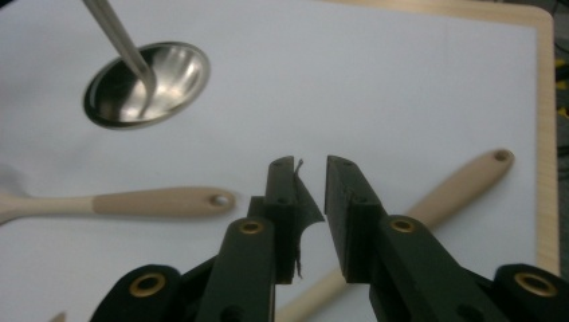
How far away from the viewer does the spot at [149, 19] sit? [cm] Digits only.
42.0
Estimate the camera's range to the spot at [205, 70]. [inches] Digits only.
13.1
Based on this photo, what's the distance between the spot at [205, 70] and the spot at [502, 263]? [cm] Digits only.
31.9
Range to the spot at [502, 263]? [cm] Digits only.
18.3
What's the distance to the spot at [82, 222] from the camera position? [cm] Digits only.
24.4
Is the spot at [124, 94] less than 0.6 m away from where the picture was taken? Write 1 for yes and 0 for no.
1
